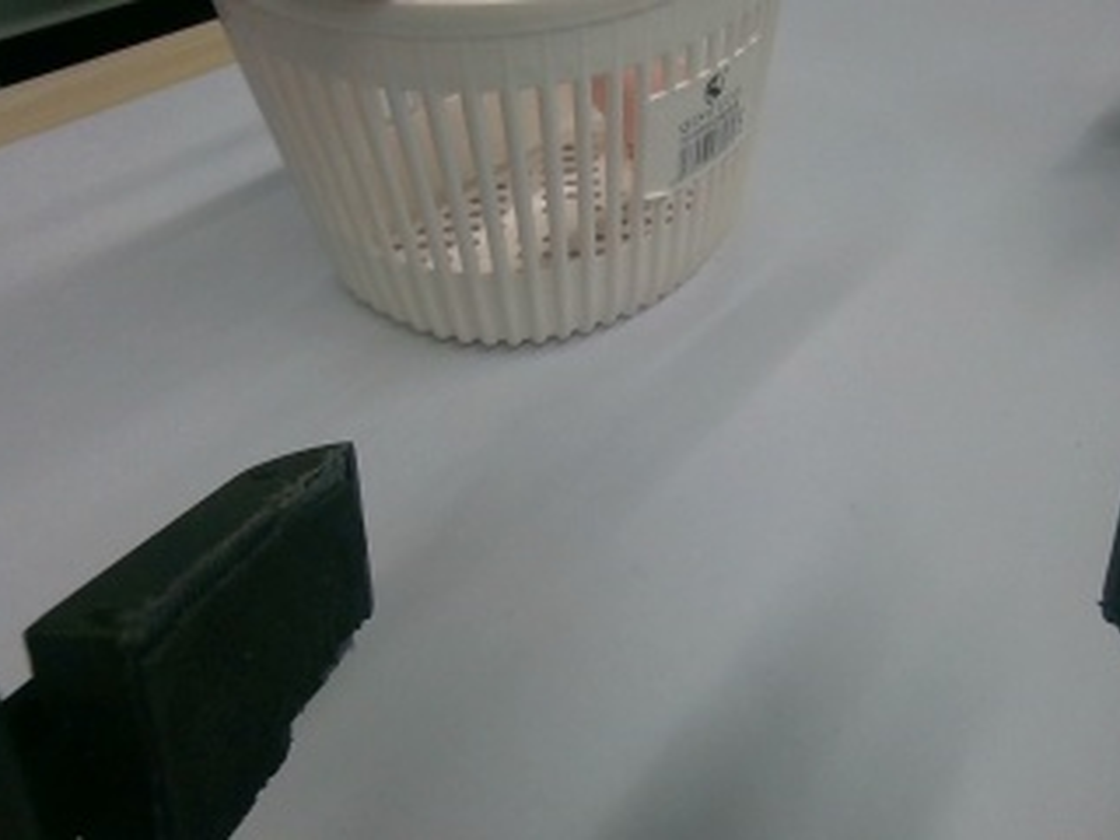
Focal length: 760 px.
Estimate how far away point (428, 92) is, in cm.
16.1
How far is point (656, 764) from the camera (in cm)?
15.9
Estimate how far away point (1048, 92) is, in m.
0.357
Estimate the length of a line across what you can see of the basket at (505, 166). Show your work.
Real size: about 13.1 cm
Edges: (292, 173), (747, 173)
Apparent size = 747 - 292 = 455 px
